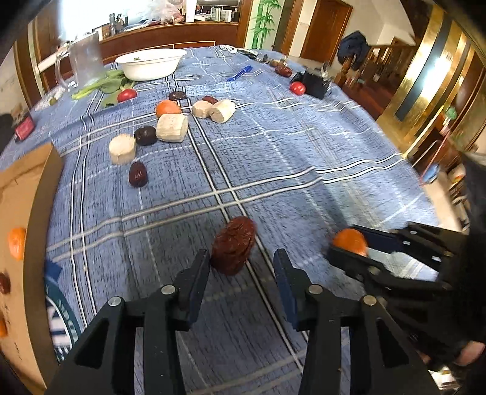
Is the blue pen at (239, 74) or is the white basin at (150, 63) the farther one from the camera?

Probably the blue pen.

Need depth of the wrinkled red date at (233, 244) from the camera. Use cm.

I'd estimate 12.0 cm.

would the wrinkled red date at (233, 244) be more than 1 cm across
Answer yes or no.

Yes.

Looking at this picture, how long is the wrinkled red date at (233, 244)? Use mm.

Probably 44 mm.

